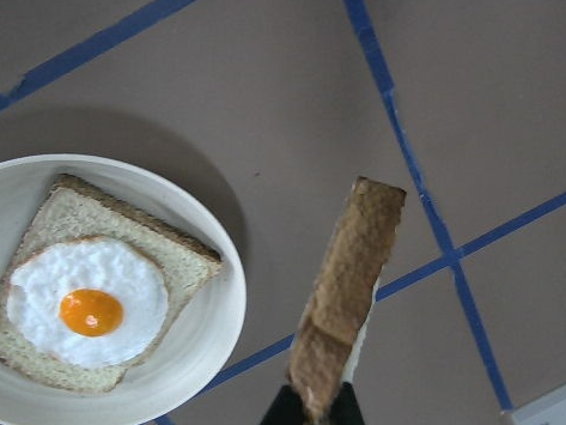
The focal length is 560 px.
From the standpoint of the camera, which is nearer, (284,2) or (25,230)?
(284,2)

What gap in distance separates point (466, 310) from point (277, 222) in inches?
6.79

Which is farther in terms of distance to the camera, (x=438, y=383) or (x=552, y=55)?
(x=438, y=383)

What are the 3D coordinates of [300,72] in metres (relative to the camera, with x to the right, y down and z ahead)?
(0.010, -0.079, 0.316)

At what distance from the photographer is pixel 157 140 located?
0.315 meters

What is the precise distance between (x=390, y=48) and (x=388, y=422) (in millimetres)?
305

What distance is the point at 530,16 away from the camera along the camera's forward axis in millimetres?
330

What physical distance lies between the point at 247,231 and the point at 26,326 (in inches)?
5.64

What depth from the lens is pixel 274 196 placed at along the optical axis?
1.141 ft

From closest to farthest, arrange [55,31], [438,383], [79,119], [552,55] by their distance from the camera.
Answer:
[55,31], [79,119], [552,55], [438,383]

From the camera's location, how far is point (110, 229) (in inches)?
12.29

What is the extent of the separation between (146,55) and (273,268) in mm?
158

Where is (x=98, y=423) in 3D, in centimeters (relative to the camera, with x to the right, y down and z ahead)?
(-12.4, 14.1, 36.9)

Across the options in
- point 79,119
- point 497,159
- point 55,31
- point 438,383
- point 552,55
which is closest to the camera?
point 55,31

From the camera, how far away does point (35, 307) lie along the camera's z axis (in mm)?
318

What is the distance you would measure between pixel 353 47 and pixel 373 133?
5.5 cm

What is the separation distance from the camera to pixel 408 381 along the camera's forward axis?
44.7 centimetres

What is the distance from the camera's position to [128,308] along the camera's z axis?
0.328 meters

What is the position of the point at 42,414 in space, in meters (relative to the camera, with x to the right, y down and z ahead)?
(-0.157, 0.132, 0.358)

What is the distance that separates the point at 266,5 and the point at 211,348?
21.6 cm

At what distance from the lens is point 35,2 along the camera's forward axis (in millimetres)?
271

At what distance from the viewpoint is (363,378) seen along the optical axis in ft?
1.430

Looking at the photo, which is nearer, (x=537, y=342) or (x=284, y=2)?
(x=284, y=2)
